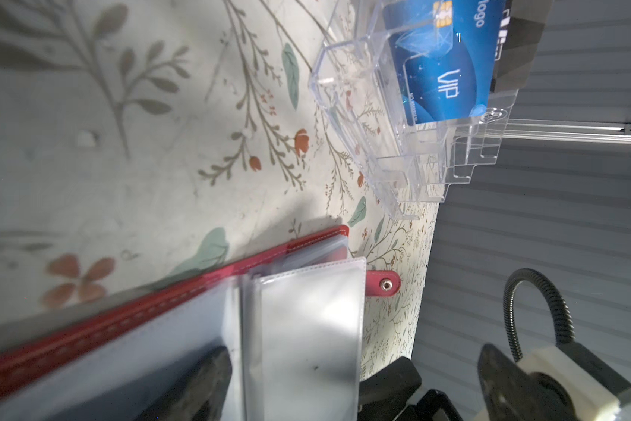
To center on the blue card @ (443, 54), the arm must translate right.
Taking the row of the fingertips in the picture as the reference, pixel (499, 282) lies above it.
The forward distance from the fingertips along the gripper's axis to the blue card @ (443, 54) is 9.7 cm.
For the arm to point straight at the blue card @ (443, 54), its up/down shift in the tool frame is 10.0 cm up.
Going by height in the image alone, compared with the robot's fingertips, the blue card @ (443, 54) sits higher.
